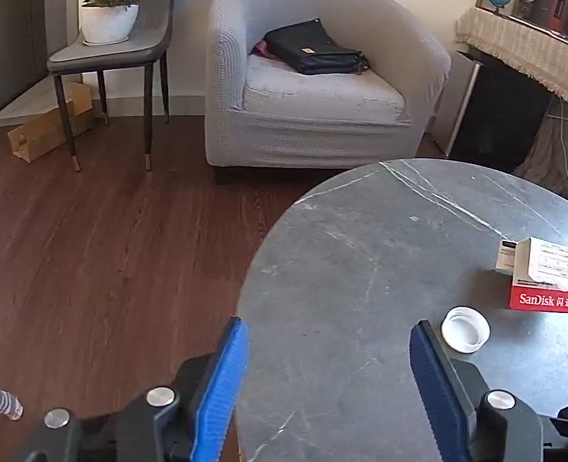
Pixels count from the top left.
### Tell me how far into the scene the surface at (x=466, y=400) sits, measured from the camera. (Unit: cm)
7.4 centimetres

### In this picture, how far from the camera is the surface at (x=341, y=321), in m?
0.216 metres

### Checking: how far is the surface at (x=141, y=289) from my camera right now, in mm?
852 millimetres

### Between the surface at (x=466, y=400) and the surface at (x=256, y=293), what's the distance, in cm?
16.5 centimetres

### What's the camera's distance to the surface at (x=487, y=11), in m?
1.187 metres

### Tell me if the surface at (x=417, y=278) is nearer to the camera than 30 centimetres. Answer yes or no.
Yes

